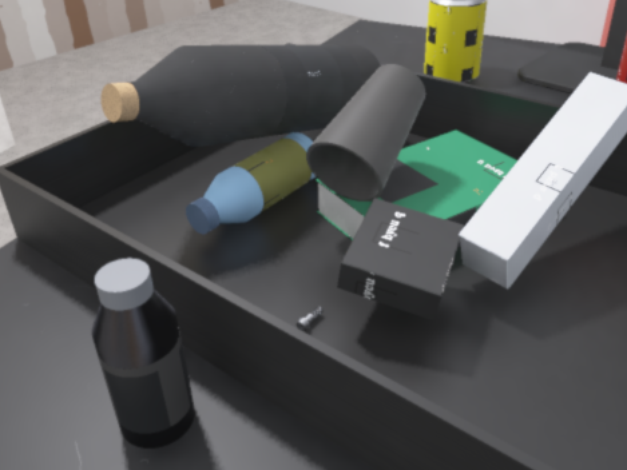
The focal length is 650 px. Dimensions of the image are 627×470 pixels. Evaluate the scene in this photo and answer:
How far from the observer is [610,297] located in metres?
0.509

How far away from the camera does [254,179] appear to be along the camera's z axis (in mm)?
587

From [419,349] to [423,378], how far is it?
28mm

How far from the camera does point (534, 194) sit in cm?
48.9

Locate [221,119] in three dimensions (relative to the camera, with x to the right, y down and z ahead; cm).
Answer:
(-7.8, -9.8, 54.4)

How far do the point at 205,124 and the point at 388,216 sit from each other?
0.174 meters

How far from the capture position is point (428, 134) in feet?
2.418

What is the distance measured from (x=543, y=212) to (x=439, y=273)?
9.4 cm

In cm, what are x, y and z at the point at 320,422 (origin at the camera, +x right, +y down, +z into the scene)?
(0.4, 11.7, 40.6)

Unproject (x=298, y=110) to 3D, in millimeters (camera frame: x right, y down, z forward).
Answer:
(-14, -119, 614)

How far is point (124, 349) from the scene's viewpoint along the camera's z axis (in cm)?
36.0

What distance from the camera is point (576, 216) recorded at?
601 millimetres

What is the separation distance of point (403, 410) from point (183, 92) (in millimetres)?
315

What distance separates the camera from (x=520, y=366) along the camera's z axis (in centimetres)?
45.2

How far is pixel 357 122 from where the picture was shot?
1.725 ft

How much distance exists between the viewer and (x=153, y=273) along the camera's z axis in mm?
457
